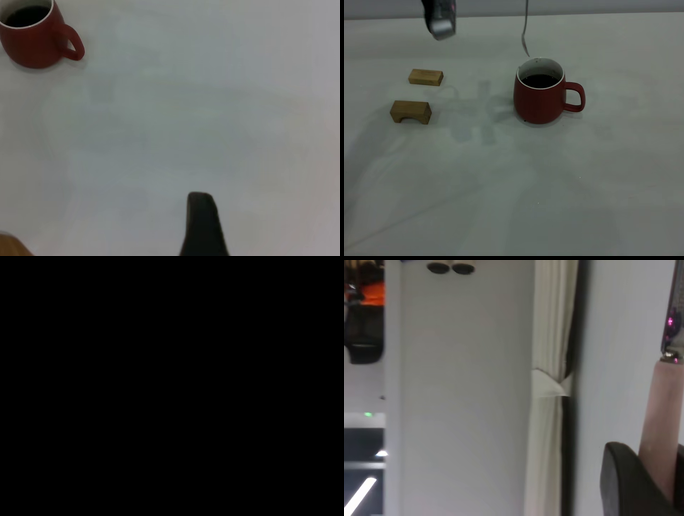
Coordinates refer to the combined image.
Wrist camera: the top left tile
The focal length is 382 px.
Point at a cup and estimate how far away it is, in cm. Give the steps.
Location: (31, 37)
Opposite edges: (2, 46), (62, 16)
Span in pixels = √((62 - 2)² + (46 - 16)²) = 67 px
Physical span ≈ 9.4 cm
Depth = focal length × physical span / span in pixels = 382 × 9.4 / 67 = 53.6 cm
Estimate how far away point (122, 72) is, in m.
0.575
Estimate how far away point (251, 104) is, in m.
0.550
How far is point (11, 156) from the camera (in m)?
0.506
